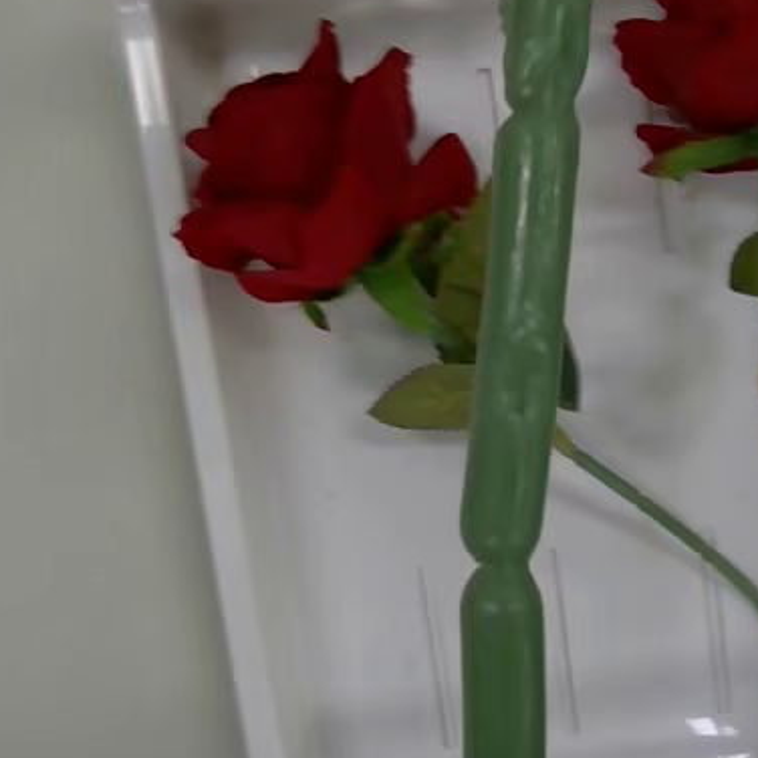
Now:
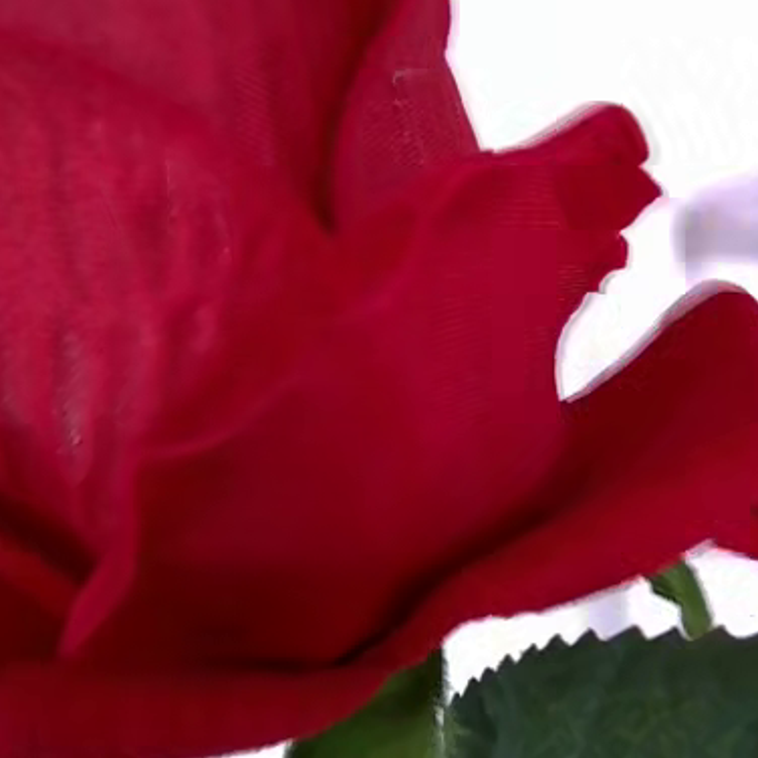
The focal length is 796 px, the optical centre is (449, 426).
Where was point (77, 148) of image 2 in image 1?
out of view
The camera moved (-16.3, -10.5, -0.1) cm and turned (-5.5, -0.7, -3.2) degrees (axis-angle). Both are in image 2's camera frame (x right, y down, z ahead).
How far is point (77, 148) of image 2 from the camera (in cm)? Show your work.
In image 1: out of view, so can't triangulate
Depth by eye ≈ 14.0 cm
